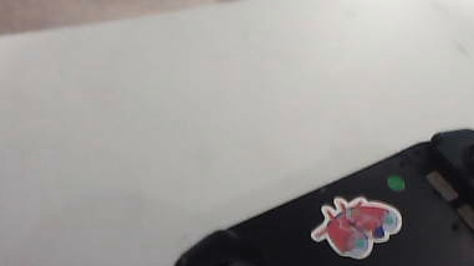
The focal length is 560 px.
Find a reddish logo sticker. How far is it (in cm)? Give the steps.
Pixel: (358, 223)
Edges: (322, 213), (388, 239)
Size in the image = √((388 − 322)² + (239 − 213)²) = 71 px
Actual size ≈ 3.7 cm
Depth = focal length × actual size ÷ size in the image = 560 × 3.7 ÷ 71 = 29.2 cm
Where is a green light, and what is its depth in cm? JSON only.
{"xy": [395, 182], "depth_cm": 31.8}
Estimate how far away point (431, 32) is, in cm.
47.1
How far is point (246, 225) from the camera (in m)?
0.27
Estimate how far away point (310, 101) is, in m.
0.39
